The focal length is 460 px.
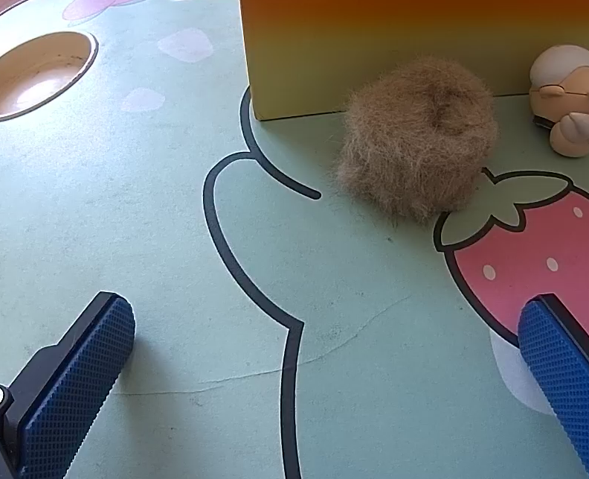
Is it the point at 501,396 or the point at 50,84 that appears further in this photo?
the point at 50,84

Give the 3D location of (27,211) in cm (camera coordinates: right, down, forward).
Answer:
(-10.2, -0.8, 15.3)

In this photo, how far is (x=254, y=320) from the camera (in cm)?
12.7

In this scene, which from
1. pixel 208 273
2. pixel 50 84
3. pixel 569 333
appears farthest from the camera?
pixel 50 84

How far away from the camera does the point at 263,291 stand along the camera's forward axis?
0.13 m

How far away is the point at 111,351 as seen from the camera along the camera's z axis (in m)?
0.11

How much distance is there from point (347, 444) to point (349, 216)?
2.83 inches

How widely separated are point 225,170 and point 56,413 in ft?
0.34

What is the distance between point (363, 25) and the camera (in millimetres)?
143

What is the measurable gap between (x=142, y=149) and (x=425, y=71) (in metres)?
0.11

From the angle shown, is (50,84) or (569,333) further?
(50,84)

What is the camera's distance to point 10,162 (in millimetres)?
169

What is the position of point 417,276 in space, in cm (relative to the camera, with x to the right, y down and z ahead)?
(3.6, 1.2, 13.3)

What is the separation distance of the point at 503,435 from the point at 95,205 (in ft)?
0.49

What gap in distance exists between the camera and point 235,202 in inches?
5.97

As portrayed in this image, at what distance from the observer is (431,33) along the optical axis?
148 mm

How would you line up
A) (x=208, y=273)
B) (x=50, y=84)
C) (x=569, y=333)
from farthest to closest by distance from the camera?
1. (x=50, y=84)
2. (x=208, y=273)
3. (x=569, y=333)

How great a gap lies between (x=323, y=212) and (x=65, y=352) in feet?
0.30

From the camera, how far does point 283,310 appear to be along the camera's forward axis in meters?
0.13

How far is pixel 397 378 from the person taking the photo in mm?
115

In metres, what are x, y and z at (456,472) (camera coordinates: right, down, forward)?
(0.039, 0.059, 0.099)

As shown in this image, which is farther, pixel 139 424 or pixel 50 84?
pixel 50 84

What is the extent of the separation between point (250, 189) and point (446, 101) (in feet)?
0.23
